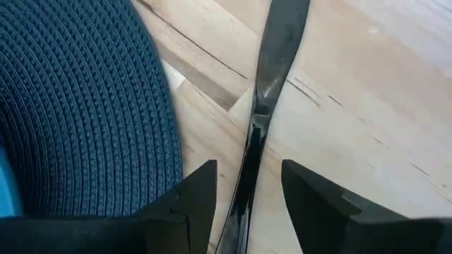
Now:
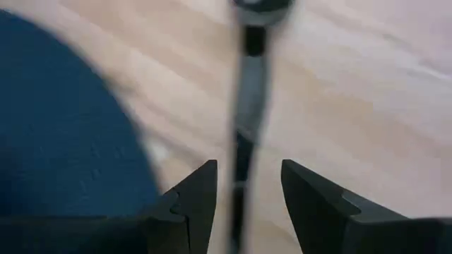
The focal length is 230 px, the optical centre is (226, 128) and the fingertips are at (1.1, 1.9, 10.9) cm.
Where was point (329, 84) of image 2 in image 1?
[374, 23]
